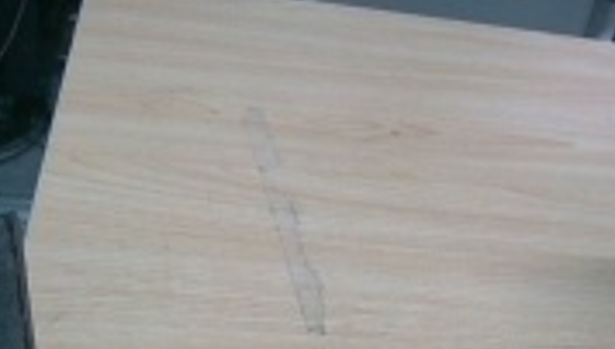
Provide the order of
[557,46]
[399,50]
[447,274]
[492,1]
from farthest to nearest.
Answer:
[492,1] → [557,46] → [399,50] → [447,274]

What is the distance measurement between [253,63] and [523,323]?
0.664ft

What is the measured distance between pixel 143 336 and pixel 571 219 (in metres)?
0.177

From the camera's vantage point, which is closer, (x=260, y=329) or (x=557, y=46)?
(x=260, y=329)

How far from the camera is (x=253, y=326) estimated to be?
0.199m

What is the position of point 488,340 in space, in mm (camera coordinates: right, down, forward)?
(52, 48, 212)

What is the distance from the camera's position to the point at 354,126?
32.9 cm

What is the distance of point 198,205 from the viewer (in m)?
0.249

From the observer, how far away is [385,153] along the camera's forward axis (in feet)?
1.014

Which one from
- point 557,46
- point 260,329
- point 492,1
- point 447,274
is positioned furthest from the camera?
point 492,1

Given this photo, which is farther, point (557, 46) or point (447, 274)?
point (557, 46)

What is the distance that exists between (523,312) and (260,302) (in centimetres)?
8.1

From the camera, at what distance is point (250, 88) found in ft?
1.133

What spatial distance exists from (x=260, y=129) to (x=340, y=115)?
4.4cm

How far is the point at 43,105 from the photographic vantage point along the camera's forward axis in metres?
1.542

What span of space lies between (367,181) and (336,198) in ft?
0.071

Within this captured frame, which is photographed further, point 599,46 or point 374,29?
point 599,46

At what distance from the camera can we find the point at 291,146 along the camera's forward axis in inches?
11.81

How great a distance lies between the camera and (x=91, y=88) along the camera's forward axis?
314 mm

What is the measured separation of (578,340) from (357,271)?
6.9 cm

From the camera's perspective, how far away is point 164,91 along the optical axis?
32.5 cm

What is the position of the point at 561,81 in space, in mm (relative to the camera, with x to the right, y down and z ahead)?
(151, -55, 446)

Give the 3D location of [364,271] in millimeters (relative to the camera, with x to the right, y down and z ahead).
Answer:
(18, 30, 232)
